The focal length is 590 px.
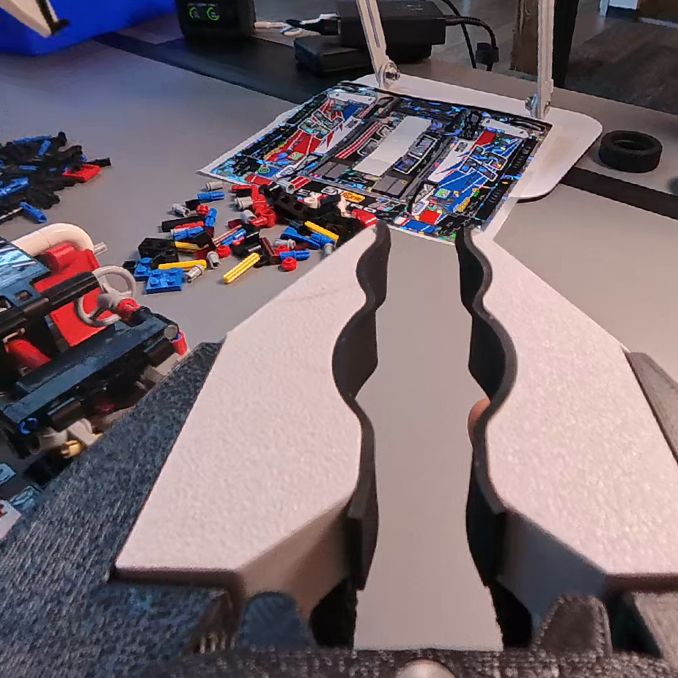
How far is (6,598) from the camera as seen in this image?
6.9 centimetres

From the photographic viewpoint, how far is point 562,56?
189.2 cm

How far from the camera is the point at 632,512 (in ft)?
0.22

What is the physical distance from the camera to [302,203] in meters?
0.35

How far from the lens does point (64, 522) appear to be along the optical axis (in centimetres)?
7.6

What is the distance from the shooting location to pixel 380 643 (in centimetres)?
17.9
